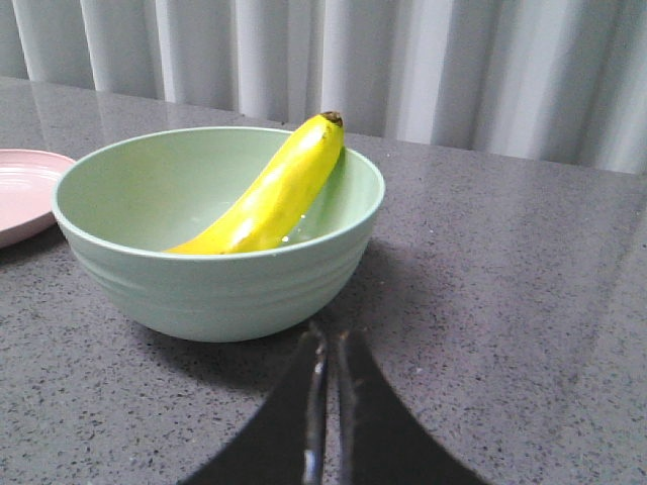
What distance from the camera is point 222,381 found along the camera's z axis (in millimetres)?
285

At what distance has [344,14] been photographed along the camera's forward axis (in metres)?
0.647

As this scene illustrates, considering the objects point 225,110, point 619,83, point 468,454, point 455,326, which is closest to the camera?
point 468,454

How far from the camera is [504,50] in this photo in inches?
24.54

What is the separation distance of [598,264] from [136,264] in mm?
367

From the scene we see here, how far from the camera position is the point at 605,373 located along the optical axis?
0.305 meters

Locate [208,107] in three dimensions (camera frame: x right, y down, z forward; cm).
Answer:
(-19.4, -20.3, 81.0)

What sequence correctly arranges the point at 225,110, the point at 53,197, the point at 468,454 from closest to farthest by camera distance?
1. the point at 468,454
2. the point at 53,197
3. the point at 225,110

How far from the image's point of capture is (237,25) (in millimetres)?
720

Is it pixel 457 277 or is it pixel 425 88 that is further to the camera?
pixel 425 88

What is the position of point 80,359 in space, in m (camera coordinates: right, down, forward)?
(-0.147, 0.076, 0.296)

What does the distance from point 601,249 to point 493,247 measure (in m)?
0.095

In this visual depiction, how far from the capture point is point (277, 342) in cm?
31.5

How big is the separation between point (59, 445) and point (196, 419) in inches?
2.57

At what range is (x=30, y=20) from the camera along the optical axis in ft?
2.774

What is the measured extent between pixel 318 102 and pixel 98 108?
0.336 meters

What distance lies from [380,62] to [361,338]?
63.1cm

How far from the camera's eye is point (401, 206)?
0.501 m

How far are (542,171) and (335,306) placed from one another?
383mm

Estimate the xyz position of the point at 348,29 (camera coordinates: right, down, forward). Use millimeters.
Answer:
(27, -267, 656)

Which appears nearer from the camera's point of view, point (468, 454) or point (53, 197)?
point (468, 454)

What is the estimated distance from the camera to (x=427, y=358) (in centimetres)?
31.0

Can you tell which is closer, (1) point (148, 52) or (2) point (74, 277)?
(2) point (74, 277)
